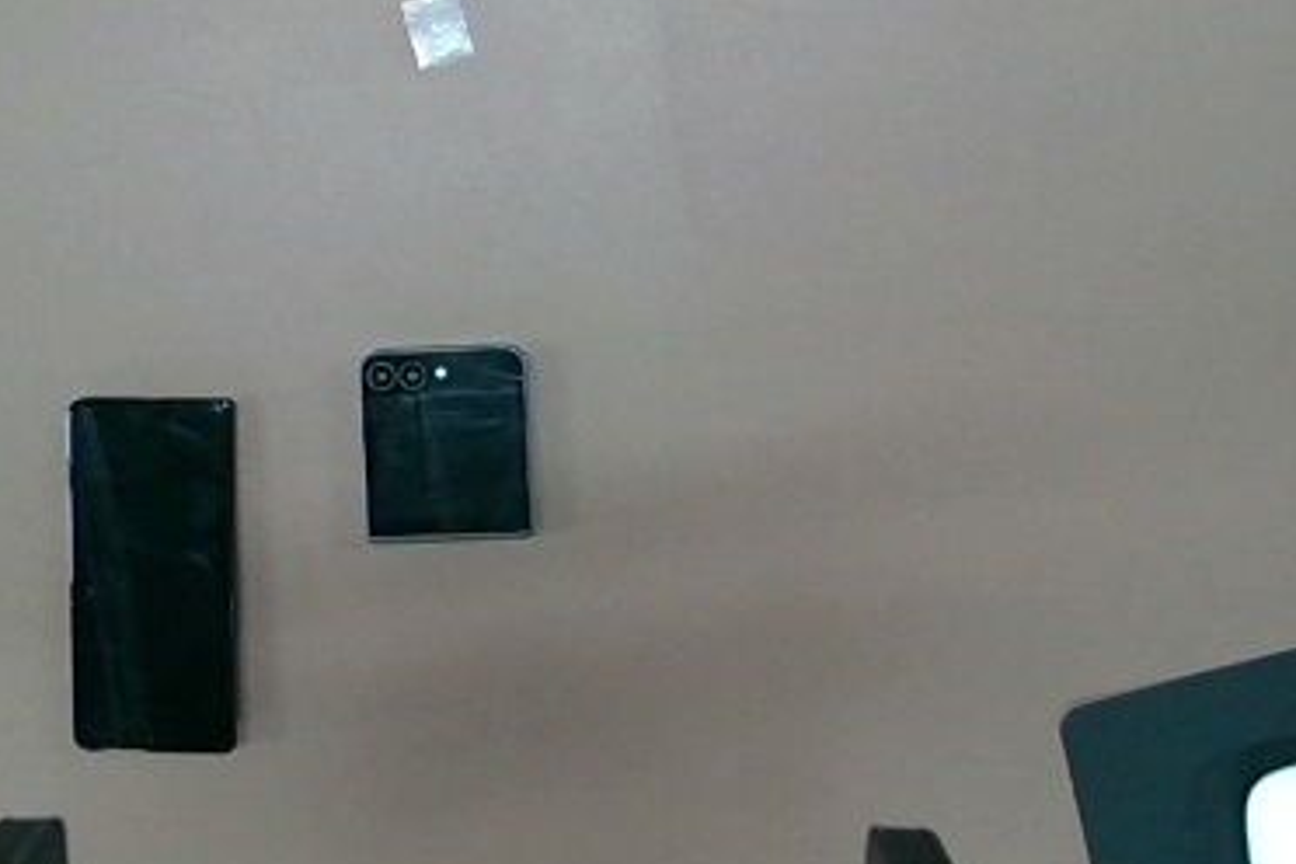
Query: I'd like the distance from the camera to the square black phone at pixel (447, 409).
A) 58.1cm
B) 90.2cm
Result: A) 58.1cm
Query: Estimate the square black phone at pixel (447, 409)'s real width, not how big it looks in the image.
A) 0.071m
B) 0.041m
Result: A) 0.071m
